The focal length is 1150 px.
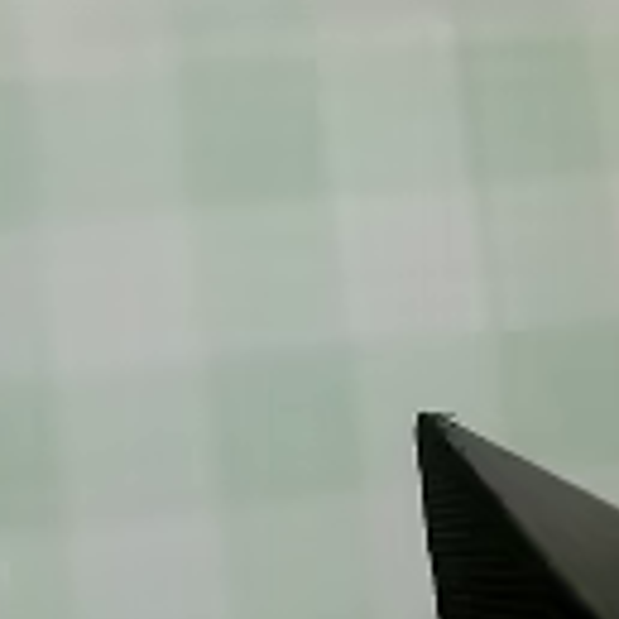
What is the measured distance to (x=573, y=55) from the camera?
12.62 inches

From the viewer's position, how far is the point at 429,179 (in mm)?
310

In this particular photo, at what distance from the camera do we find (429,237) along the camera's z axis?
0.309 meters

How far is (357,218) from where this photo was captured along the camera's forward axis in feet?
1.002

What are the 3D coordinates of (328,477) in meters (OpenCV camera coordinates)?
(0.005, 0.043, 0.301)

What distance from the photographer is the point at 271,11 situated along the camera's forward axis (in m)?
0.303

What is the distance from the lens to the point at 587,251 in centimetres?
31.9

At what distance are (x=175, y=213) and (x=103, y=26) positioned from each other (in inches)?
2.06

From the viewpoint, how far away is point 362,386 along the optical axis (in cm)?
30.4

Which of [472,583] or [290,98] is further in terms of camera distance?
[290,98]

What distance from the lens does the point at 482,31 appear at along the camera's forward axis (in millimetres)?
315

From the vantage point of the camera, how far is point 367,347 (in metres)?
0.305

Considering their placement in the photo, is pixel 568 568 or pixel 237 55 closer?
pixel 568 568

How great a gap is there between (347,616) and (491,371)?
0.074 m

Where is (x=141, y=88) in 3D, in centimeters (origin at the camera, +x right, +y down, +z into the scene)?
(-4.3, -5.7, 29.5)

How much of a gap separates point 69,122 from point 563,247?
136 millimetres

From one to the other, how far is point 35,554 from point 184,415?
0.051 m

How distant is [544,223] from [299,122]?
0.072 meters

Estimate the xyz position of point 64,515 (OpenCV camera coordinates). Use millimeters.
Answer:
(-61, 52, 286)

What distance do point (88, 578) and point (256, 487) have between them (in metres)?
0.048

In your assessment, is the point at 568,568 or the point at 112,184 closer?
the point at 568,568
